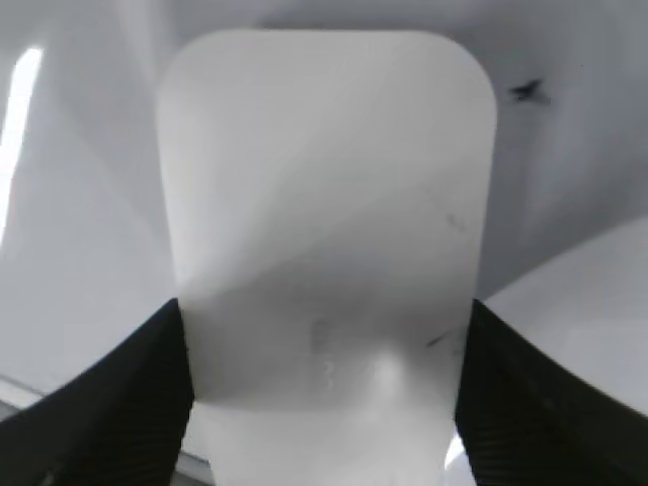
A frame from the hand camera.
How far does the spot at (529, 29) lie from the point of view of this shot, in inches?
4.0in, roughly.
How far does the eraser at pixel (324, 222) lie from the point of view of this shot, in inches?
3.9in, roughly.
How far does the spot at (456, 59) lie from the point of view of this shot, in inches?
3.5in, roughly.
